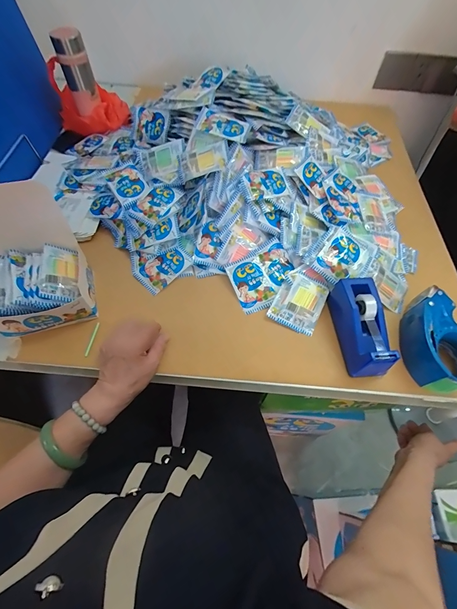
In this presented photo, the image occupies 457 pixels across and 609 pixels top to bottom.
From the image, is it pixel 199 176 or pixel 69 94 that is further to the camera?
pixel 69 94

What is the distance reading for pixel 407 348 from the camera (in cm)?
48.2

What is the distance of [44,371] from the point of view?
48.4 centimetres

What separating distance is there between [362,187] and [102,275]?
566 mm

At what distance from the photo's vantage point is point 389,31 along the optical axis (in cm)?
98.9

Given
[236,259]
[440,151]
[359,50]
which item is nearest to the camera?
[236,259]

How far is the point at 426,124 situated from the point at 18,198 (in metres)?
1.16

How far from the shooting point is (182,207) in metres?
0.57

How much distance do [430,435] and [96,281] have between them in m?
0.67

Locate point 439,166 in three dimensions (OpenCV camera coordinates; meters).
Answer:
(0.590, -0.387, 0.807)

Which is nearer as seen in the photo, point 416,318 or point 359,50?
point 416,318

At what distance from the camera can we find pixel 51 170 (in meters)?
0.67

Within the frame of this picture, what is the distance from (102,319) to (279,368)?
1.044 ft

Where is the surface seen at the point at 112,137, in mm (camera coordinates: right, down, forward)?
(-293, -421, 727)

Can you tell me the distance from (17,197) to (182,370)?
1.138 feet

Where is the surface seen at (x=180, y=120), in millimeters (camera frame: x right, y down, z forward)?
(-100, -386, 605)

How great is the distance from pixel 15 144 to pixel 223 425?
70.6 cm

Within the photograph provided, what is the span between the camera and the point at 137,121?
2.146 ft

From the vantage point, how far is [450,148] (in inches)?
30.35

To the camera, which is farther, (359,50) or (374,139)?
(359,50)

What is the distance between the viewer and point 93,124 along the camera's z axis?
2.368 ft

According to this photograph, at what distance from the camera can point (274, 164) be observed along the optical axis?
0.58 meters

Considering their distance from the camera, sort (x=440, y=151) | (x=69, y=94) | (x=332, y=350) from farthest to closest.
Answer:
(x=440, y=151) > (x=69, y=94) > (x=332, y=350)
